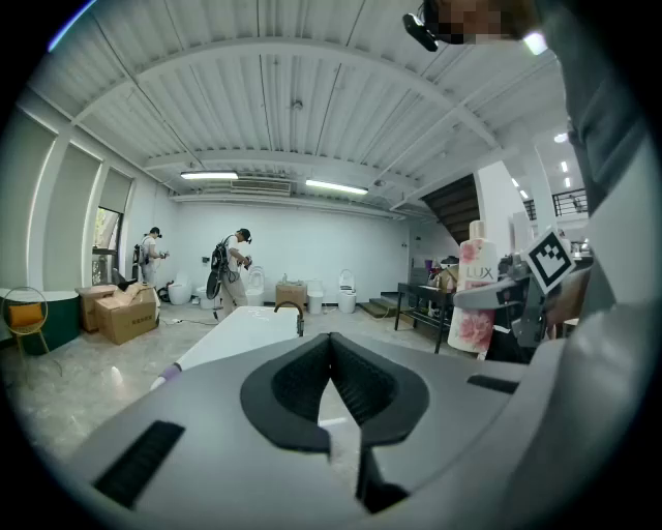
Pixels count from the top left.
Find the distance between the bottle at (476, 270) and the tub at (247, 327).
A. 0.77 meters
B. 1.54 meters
B.
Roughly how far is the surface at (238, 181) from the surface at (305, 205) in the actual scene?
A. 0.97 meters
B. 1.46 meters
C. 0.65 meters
B.
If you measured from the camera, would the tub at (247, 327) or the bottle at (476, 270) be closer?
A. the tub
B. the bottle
B.
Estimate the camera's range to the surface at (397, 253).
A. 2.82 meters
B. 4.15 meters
B.
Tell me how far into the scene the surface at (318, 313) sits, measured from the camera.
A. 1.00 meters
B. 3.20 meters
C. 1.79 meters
B.
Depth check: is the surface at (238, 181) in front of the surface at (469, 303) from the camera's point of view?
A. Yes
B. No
B.
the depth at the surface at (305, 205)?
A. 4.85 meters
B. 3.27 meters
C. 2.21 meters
B.
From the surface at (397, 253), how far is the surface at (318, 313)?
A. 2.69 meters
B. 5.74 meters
A.
